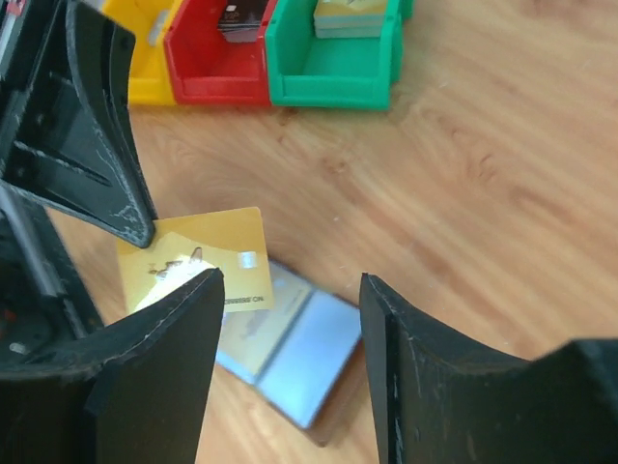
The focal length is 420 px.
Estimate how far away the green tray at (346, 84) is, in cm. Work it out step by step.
Real span ≈ 13.0 cm
Edges: (266, 54), (402, 54)
Span in pixels = 402 - 266 = 136 px
Depth = focal length · real span / span in pixels = 420 · 13.0 / 136 = 40.1 cm
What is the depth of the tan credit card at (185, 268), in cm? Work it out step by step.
Real span ≈ 8.3 cm
Edges: (121, 277), (267, 257)
Span in pixels = √((267 - 121)² + (277 - 257)²) = 147 px
Depth = focal length · real span / span in pixels = 420 · 8.3 / 147 = 23.7 cm
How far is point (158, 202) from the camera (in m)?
0.46
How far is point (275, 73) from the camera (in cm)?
40.8
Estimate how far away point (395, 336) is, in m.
0.09
